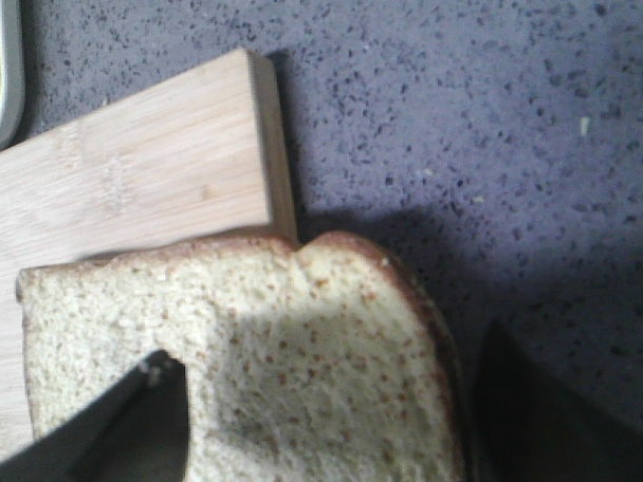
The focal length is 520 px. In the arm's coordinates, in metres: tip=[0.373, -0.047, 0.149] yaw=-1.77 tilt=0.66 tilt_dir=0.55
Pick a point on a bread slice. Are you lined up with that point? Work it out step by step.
Bread slice: at (316, 354)
Going straight down, the gripper lands at: (346, 378)
Gap right in the picture ≈ -0.008 m
Gap up in the picture ≈ 0.005 m
Picture right, in the arm's axes = (cos(yaw), sin(yaw)) = (cos(-1.77), sin(-1.77)) = (-0.198, -0.980)
Picture up, in the arm's axes = (-sin(yaw), cos(yaw)) = (0.980, -0.198)
Move = gap right × picture right + gap up × picture up = -0.008 × (-0.198, -0.980) + 0.005 × (0.980, -0.198) = (0.006, 0.007) m
New position = tip + move = (0.373, -0.047) + (0.006, 0.007) = (0.379, -0.040) m
Distance to move = √(0.006² + 0.007²) = 0.009 m
Lined up (within 0.02 m)? 0.009 < 0.02, so yes
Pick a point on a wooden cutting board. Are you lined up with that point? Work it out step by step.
Wooden cutting board: at (178, 161)
Going straight down, the gripper lands at: (346, 378)
Gap right in the picture ≈ -0.067 m
Gap up in the picture ≈ 0.066 m
Picture right, in the arm's axes = (cos(yaw), sin(yaw)) = (cos(-1.77), sin(-1.77)) = (-0.198, -0.980)
Picture up, in the arm's axes = (-sin(yaw), cos(yaw)) = (0.980, -0.198)
Move = gap right × picture right + gap up × picture up = -0.067 × (-0.198, -0.980) + 0.066 × (0.980, -0.198) = (0.078, 0.053) m
New position = tip + move = (0.373, -0.047) + (0.078, 0.053) = (0.451, 0.006) m
Distance to move = √(0.078² + 0.053²) = 0.094 m
Lined up (within 0.02 m)? 0.094 ≥ 0.02, so no
